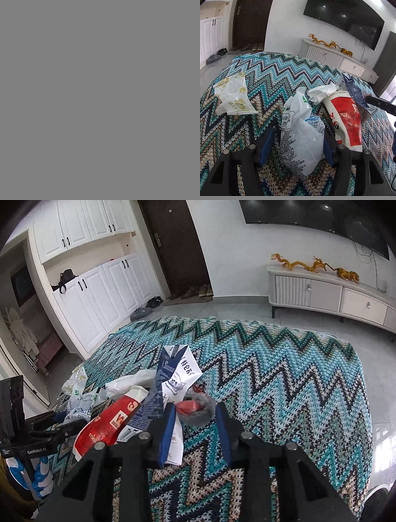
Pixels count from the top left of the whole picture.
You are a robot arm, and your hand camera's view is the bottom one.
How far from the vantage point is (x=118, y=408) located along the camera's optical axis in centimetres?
15.0

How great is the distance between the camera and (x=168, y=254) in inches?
71.50

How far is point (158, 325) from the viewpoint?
0.355 meters

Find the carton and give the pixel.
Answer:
(173, 377)

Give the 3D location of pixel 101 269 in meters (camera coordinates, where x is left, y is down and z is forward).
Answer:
(1.135, -1.172, 1.286)

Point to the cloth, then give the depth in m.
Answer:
(285, 377), 0.164 m

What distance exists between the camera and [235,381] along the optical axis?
18.4cm

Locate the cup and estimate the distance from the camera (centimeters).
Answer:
(106, 423), 13.7 centimeters

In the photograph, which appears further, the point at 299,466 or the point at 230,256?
the point at 230,256

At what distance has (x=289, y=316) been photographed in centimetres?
106.3

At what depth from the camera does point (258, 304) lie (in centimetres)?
132.3

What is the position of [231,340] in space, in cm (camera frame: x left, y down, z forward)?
(-5.8, -4.2, 23.9)

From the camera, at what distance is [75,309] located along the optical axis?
113.9cm

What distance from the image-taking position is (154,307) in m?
2.036

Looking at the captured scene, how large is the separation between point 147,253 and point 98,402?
2321 millimetres

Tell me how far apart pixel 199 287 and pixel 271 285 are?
3.933 ft

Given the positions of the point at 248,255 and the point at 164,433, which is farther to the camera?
the point at 248,255

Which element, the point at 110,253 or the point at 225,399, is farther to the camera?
the point at 110,253

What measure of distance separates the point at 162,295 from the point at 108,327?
103.4cm

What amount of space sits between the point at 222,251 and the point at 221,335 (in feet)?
4.299

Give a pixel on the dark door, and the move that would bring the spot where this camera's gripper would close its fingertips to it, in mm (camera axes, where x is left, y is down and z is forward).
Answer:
[173,249], offset (338, -1760, 1598)

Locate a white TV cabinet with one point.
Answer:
(322,296)
